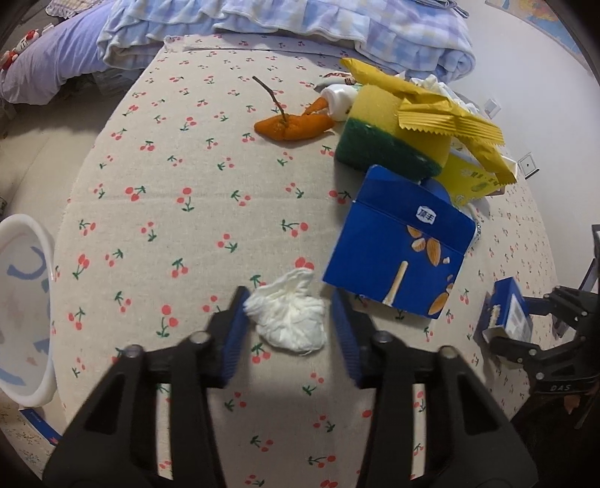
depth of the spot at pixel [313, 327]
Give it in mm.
110mm
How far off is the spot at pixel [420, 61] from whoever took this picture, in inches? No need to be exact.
9in
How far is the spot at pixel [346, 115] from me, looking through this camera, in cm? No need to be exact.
19cm
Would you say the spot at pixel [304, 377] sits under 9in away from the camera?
Yes
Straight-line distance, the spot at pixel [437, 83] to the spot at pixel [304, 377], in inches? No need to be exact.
9in
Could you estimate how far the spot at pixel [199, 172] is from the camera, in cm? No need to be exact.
15cm
